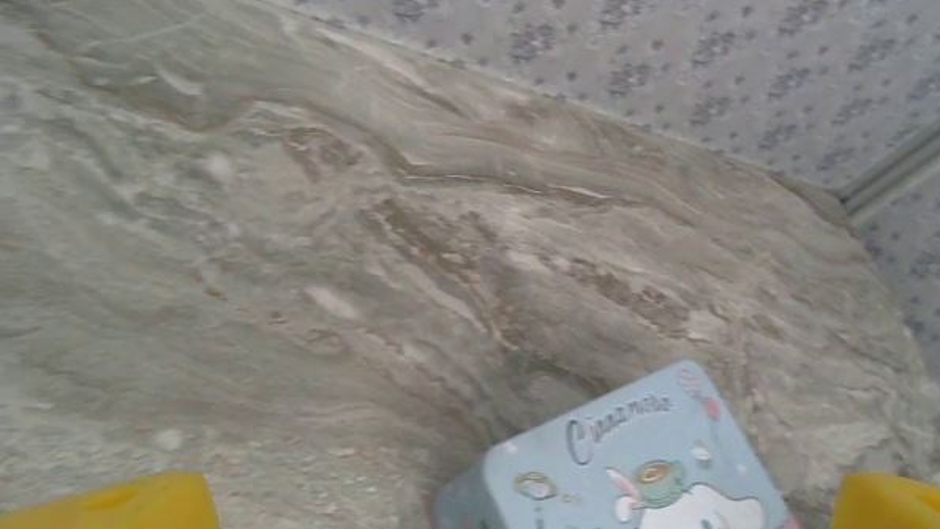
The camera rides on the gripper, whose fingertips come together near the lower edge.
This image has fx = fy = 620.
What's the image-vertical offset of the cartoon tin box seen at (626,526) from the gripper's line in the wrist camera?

Down by 164 mm

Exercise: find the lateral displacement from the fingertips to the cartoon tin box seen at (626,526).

Right by 51 mm

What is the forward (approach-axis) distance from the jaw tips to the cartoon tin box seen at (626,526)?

Approximately 147 mm

